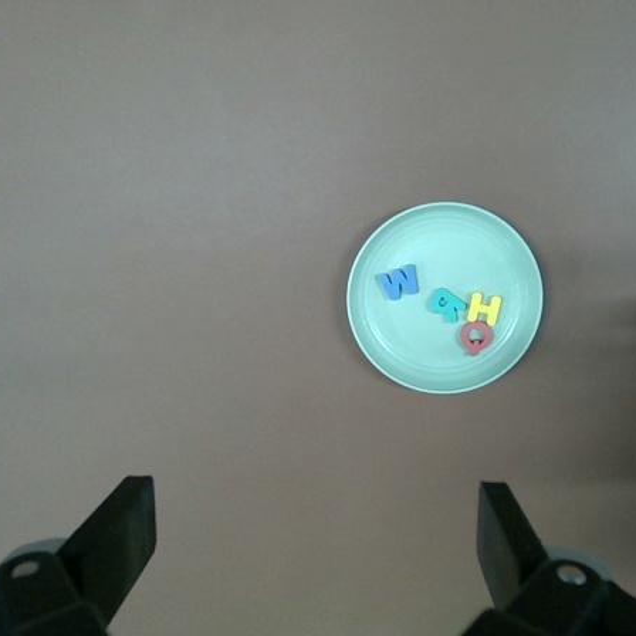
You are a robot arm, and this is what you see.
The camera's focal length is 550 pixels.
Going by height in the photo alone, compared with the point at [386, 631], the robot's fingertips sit higher.
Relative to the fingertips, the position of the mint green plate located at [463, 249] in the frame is higher.
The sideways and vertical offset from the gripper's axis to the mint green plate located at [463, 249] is 12.6 centimetres right and 8.0 centimetres up.
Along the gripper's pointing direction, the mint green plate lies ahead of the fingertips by 42.1 centimetres.
